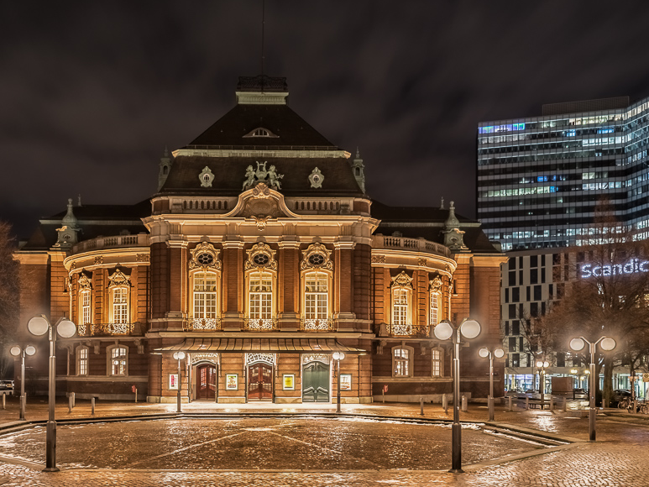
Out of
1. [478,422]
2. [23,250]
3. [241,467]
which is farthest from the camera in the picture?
[23,250]

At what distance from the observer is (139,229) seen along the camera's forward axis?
58.7 metres

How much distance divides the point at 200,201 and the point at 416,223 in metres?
18.3

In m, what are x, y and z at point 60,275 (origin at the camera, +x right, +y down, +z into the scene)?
(-19.18, 2.35, 59.45)

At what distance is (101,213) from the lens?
202 feet

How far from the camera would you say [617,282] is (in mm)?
50638

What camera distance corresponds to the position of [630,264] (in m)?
52.6

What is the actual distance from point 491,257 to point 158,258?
1025 inches

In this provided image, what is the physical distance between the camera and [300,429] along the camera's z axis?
107 ft

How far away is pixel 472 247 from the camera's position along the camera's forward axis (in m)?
63.8

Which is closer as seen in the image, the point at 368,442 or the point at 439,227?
the point at 368,442

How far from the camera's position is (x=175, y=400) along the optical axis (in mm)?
49562

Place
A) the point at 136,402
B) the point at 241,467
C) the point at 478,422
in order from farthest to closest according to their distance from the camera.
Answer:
the point at 136,402 → the point at 478,422 → the point at 241,467

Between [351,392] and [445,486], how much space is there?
3211cm

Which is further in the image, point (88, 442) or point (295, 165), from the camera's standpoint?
point (295, 165)

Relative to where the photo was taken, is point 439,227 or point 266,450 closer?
point 266,450

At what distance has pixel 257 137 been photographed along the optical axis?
53.4 meters

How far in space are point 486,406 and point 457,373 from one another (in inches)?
1258

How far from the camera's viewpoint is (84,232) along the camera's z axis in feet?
198

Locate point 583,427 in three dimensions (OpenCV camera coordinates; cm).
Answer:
(1070, 761, 3457)

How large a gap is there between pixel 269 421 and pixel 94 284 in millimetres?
23763

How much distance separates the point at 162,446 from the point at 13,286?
123ft

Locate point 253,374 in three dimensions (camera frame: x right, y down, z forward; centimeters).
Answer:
(-432, 790, 4987)
